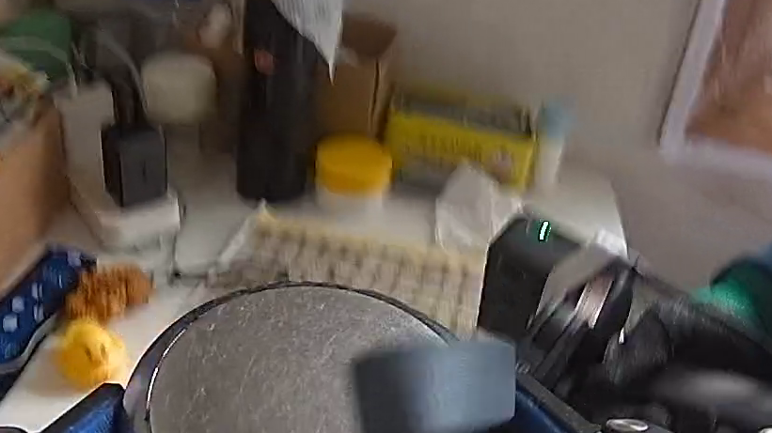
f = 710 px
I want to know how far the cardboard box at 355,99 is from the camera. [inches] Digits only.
24.4

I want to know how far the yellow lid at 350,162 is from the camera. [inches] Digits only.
23.9

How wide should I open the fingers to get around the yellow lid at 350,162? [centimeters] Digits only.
6.7

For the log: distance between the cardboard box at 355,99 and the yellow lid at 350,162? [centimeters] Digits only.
6.0

